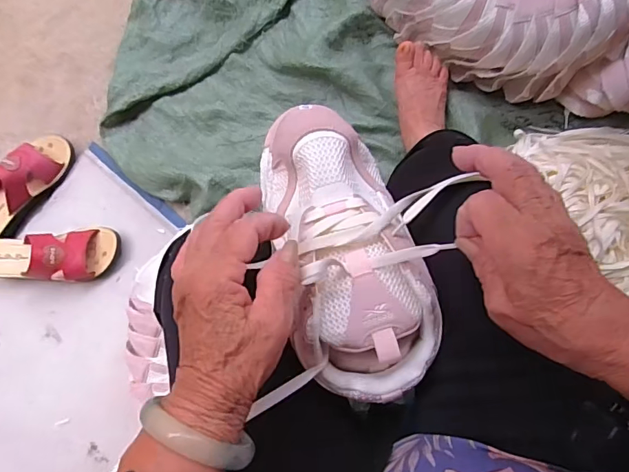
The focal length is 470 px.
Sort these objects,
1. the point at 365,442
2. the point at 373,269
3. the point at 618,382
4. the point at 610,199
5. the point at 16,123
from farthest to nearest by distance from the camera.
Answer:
the point at 16,123
the point at 610,199
the point at 365,442
the point at 373,269
the point at 618,382

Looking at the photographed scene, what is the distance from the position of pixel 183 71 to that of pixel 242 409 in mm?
740

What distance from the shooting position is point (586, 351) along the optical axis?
0.23 m

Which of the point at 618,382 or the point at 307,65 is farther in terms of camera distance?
the point at 307,65

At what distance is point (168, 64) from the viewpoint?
34.08 inches

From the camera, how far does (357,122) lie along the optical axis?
798mm

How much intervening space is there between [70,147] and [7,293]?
27.2cm

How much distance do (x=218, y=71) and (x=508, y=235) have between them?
0.73 meters

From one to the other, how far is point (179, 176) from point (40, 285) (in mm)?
308

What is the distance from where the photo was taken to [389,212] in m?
0.34

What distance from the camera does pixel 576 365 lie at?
0.790ft

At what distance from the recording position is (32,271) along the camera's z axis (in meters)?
0.77

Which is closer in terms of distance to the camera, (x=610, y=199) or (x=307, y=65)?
(x=610, y=199)

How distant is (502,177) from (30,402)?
87.3cm

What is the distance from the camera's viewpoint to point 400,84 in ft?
2.40

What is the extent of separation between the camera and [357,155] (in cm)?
36.9

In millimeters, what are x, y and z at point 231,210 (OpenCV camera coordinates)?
(-50, -15, 294)

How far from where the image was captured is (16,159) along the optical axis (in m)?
0.82

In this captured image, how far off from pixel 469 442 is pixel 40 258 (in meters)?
0.70

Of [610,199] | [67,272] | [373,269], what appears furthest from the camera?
[67,272]

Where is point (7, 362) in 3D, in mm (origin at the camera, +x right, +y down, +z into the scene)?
(-518, 215, 825)

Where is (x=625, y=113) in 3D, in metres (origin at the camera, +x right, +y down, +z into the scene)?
(0.506, -0.198, 0.739)

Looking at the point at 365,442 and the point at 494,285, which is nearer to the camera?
the point at 494,285
